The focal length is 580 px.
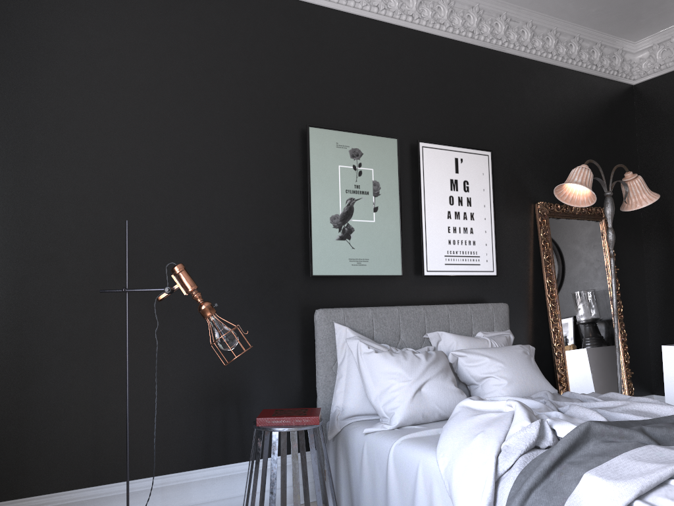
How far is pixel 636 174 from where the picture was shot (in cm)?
485

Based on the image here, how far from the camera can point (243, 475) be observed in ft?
12.3

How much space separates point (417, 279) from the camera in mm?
4557

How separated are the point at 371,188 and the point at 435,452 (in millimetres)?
2086

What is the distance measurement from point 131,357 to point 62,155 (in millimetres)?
1243

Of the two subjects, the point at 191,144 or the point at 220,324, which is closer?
the point at 220,324

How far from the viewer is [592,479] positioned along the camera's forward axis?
6.95 ft

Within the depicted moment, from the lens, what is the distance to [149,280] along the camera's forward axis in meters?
3.56

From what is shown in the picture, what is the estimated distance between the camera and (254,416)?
3.83 metres

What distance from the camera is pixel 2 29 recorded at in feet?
10.7

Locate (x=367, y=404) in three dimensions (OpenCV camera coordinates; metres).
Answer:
(0.20, 0.90, 3.74)

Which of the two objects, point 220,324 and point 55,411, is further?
point 55,411

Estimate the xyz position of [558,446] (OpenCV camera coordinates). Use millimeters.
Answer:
(888, 727, 2339)

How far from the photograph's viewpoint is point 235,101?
3.92 m

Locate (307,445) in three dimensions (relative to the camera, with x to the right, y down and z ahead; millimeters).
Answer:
(-205, 1239, 3998)

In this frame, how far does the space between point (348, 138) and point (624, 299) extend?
11.1ft

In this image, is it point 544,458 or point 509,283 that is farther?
point 509,283

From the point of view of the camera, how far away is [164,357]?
11.7 ft

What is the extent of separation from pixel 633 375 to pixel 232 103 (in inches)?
182

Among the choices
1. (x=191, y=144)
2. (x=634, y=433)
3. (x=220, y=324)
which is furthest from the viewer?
(x=191, y=144)

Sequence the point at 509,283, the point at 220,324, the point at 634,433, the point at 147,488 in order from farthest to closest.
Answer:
1. the point at 509,283
2. the point at 147,488
3. the point at 220,324
4. the point at 634,433

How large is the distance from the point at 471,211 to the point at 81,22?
10.2ft

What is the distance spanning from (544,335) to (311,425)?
283cm
